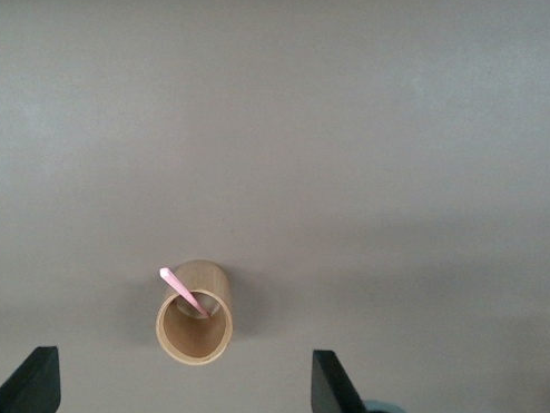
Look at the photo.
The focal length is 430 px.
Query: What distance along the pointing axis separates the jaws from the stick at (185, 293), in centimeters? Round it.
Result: The stick at (185, 293): 26 centimeters.
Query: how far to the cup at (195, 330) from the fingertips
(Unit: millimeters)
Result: I estimate 373 millimeters.
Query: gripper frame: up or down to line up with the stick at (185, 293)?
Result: The gripper should go down.
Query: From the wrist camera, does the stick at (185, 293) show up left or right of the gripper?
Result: Left!
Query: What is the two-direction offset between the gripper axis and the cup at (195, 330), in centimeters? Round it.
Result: You'd move 1 centimeter to the left and 14 centimeters down.
